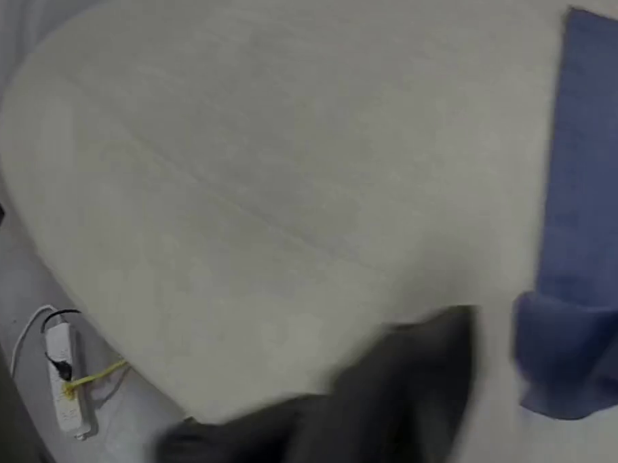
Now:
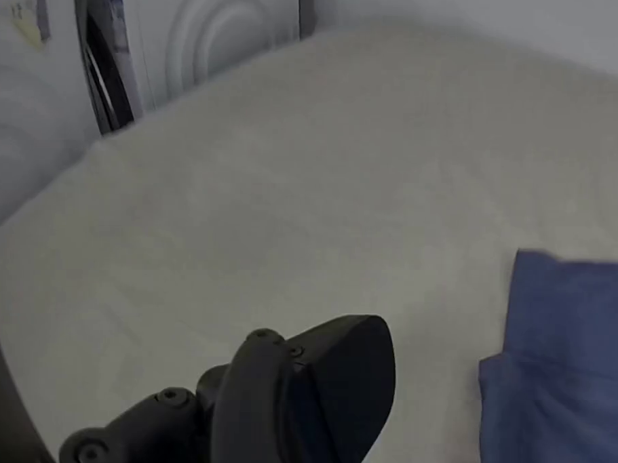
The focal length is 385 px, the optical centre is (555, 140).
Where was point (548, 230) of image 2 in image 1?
[587, 8]
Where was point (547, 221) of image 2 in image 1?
[586, 5]
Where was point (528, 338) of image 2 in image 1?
[577, 44]
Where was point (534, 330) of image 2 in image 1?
[581, 42]
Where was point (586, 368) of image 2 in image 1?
[616, 64]
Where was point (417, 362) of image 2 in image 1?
[502, 43]
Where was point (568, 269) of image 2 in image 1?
[602, 24]
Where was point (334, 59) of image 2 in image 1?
out of view
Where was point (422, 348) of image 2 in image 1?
[505, 38]
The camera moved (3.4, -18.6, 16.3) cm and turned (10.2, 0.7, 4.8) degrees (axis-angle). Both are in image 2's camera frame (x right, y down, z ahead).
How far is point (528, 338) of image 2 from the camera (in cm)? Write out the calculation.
Match in image 1: (577, 44)
Lens distortion: too large to triangulate
Estimated depth ≈ 27.3 cm
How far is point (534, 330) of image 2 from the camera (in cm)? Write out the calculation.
Match in image 1: (581, 42)
Lens distortion: too large to triangulate
Estimated depth ≈ 28.1 cm
